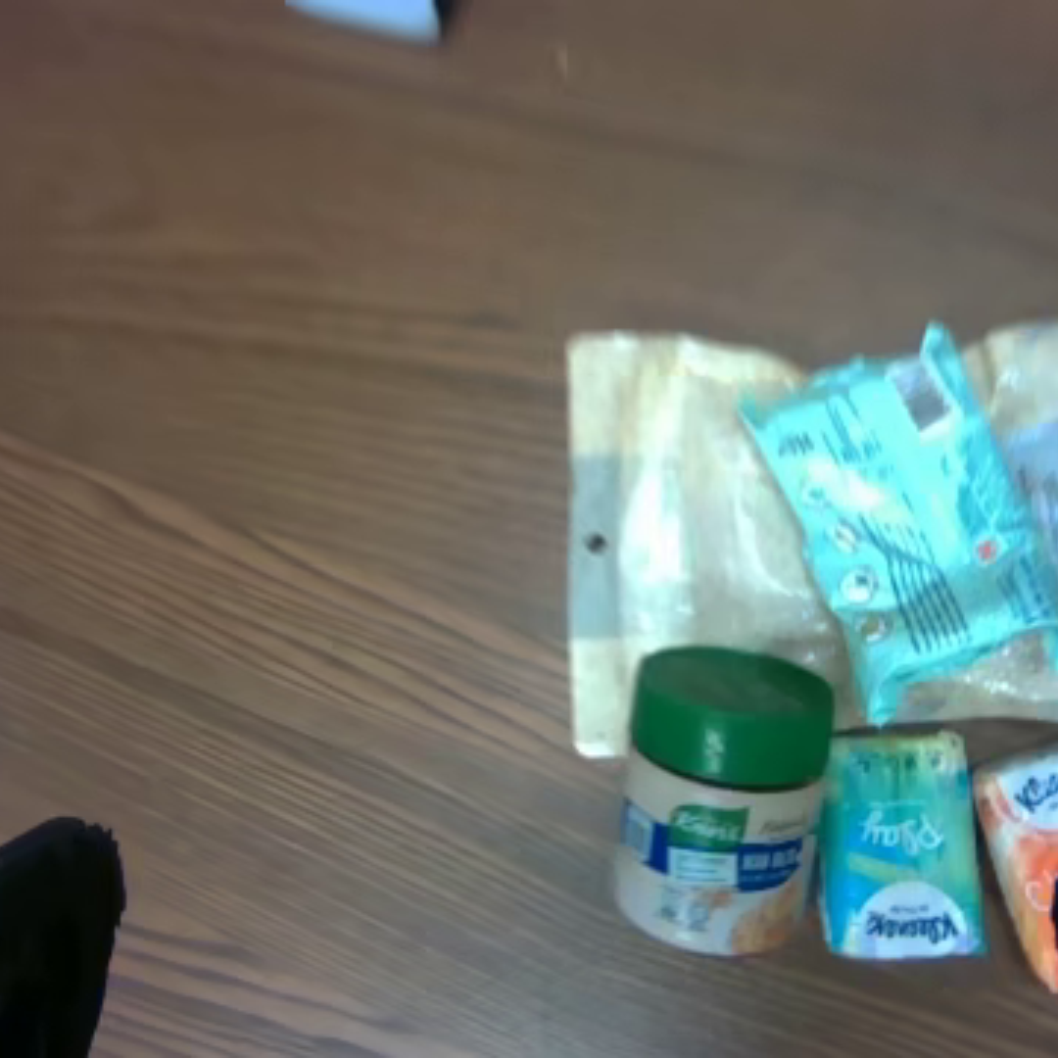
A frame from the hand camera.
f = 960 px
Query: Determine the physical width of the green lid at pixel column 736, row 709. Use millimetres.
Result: about 61 mm
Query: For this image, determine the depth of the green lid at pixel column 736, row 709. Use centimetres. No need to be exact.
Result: about 29 cm
